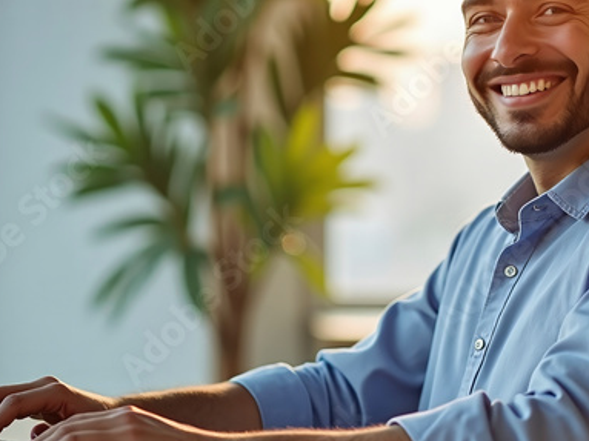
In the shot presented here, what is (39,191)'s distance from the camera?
4.13 m

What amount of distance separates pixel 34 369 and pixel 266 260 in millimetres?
856

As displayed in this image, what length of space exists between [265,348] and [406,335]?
2.59 m

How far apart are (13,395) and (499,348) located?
57 centimetres

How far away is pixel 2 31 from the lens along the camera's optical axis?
4097 mm

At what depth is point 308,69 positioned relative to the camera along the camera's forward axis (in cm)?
387

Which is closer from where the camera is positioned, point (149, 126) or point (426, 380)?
point (426, 380)

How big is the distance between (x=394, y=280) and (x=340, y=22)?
116 cm

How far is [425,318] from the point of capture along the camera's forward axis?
1904mm

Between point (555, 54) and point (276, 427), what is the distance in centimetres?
61

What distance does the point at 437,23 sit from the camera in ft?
14.9

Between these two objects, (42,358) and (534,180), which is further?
(42,358)

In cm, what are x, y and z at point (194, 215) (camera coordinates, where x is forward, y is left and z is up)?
(389, 28, 1)

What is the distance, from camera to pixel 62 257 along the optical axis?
4.14 metres

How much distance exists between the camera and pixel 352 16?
3837 millimetres

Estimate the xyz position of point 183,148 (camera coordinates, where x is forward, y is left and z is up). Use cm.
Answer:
(388, 31, 21)

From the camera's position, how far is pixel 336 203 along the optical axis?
12.7 ft

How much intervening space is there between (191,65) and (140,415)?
2.56 meters

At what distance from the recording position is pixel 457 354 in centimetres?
173

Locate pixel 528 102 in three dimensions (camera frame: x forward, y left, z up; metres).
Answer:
(1.74, -0.30, 0.15)

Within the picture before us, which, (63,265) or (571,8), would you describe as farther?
(63,265)
